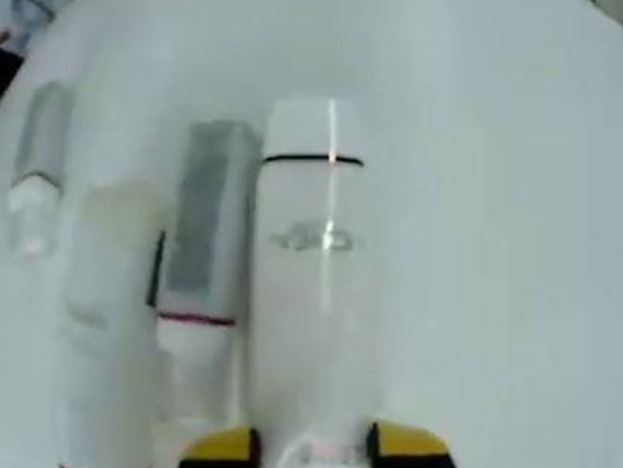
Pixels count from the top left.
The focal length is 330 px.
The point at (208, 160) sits 12.3 centimetres from the camera.
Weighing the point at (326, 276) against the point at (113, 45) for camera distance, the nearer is the point at (326, 276).
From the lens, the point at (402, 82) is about 16.4 centimetres away.
